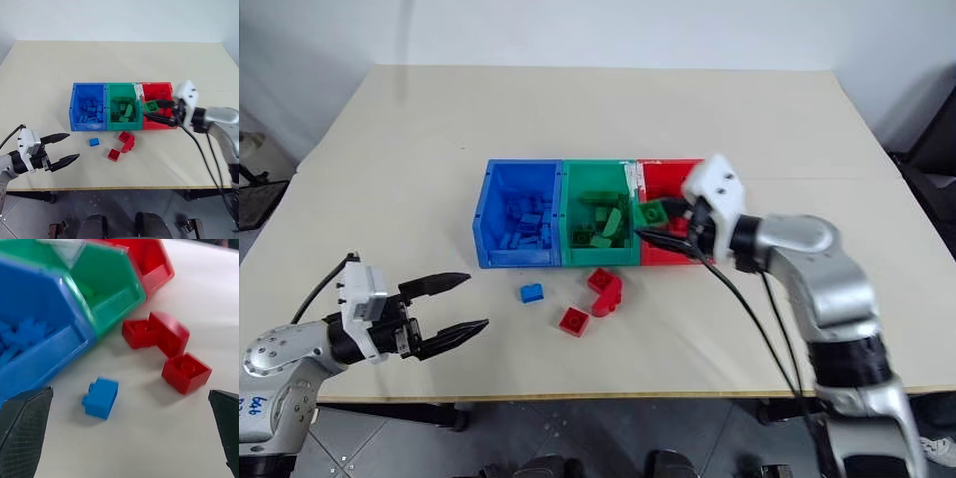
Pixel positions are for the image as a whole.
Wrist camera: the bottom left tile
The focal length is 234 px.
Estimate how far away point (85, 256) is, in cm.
31.3
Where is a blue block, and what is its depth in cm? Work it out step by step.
Location: (101, 398)
Endpoints: (92, 415), (106, 379)
Size in pixels = sqrt((106 - 92)**2 + (415 - 379)**2) = 39 px
Real size ~ 3.3 cm
Distance = focal length * real size / size in pixels = 234 * 3.3 / 39 = 19.8 cm
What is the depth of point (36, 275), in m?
0.210
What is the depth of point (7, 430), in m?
0.063
